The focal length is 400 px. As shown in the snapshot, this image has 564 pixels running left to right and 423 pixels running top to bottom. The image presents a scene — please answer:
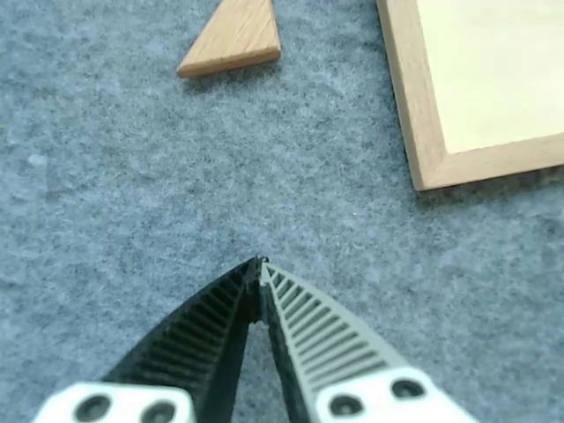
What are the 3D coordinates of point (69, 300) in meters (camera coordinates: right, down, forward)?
(-0.070, 0.029, 0.132)

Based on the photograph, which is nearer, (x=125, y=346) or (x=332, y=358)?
(x=332, y=358)

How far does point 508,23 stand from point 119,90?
13.2 centimetres

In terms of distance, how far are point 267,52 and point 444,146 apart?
0.064m

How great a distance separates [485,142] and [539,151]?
0.016 meters

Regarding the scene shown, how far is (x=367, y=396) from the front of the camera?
7.3cm

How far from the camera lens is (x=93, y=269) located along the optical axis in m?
0.133

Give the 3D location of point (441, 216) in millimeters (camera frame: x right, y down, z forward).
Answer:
(53, 2, 133)

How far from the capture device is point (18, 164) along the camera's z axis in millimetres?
134

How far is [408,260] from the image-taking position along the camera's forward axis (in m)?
0.132

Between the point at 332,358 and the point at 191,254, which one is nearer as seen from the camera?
the point at 332,358

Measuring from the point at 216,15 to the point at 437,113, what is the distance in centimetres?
7.7

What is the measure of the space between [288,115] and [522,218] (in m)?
0.085

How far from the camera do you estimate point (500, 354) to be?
13.1 cm

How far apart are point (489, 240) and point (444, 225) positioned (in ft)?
0.051

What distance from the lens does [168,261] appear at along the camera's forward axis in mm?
133

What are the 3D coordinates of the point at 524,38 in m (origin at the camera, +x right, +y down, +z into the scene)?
(0.081, -0.058, 0.133)

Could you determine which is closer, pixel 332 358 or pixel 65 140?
pixel 332 358

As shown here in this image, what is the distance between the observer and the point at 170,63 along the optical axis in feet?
0.442

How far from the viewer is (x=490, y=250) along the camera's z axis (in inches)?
5.22

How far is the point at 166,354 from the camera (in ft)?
0.286
